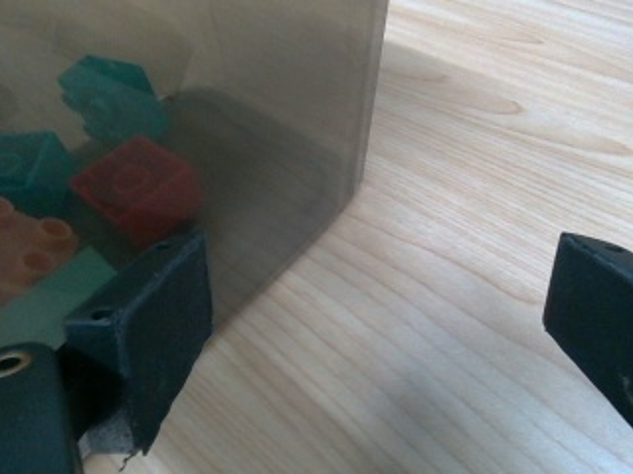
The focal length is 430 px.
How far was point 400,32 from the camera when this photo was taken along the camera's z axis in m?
0.25

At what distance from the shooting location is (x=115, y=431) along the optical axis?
6.7 centimetres

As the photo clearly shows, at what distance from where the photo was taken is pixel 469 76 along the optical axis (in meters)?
0.22

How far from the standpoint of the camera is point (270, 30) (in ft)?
0.30

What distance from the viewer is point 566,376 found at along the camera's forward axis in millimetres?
127

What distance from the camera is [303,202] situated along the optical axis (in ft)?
0.48

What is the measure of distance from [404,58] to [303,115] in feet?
0.47

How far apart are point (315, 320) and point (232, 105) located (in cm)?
7.6

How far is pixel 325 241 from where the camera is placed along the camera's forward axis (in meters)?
0.16

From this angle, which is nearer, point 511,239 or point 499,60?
point 511,239

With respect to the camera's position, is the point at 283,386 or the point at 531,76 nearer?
the point at 283,386

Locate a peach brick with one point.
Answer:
(0, 237)

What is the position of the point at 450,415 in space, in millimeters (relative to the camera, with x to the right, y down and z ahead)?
(39, 52, 123)

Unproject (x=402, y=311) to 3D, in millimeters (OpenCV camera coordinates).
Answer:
(29, 25, 144)

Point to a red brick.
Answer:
[135, 186]

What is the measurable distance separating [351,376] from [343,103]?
0.09m

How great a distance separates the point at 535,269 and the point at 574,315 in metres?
0.07

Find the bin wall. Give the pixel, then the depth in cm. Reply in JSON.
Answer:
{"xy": [293, 60], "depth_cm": 10.1}

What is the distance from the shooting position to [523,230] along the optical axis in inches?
6.31

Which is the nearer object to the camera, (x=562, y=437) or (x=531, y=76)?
(x=562, y=437)
